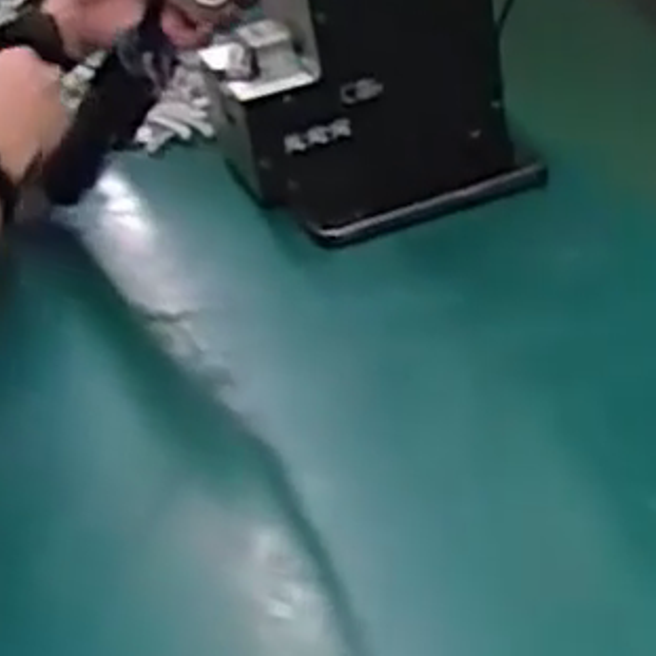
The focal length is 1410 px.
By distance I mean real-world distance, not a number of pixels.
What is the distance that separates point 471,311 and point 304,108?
0.721 ft

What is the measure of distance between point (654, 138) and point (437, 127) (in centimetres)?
30.4

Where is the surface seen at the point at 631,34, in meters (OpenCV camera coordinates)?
(0.268, -0.259, 1.242)

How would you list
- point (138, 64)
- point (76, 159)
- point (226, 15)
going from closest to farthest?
point (138, 64)
point (76, 159)
point (226, 15)

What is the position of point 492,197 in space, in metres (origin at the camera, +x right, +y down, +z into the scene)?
(0.106, -0.084, 0.910)

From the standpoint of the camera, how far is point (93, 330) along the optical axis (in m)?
0.855

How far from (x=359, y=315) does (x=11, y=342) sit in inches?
8.22

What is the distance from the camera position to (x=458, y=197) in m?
0.908

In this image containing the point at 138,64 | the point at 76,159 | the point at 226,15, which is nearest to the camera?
the point at 138,64

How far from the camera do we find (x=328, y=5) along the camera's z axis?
2.963 ft

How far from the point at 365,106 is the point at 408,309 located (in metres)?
0.213

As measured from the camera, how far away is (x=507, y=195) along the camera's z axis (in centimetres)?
90.5

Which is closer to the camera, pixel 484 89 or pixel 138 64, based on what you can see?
pixel 138 64

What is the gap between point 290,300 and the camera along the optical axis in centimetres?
83.8

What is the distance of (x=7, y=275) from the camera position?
0.877m

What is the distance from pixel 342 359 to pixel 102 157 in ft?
0.728

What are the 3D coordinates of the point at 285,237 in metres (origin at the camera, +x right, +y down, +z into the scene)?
(-0.027, -0.059, 0.917)

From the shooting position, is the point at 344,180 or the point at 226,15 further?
the point at 226,15

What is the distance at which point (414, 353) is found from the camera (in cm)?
76.3

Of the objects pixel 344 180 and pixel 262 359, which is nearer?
pixel 262 359

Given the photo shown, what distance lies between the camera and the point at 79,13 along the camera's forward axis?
4.062 ft

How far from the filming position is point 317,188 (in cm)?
96.0

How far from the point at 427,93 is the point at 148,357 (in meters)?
0.274
